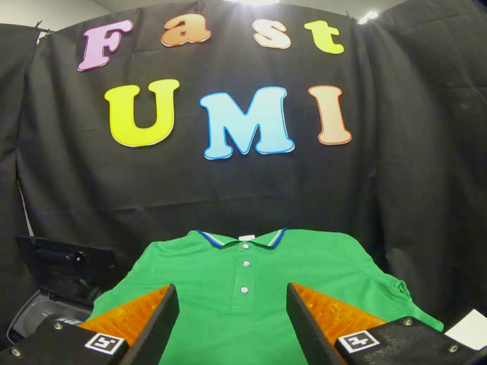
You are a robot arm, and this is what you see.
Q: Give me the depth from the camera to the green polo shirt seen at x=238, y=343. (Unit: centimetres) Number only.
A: 16.7
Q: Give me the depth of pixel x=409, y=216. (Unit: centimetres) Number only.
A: 73.9
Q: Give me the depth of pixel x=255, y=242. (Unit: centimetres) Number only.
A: 35.6
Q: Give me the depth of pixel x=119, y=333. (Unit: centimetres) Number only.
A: 7.3
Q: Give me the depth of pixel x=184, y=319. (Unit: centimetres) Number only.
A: 20.3
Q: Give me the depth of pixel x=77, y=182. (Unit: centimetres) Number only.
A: 77.6
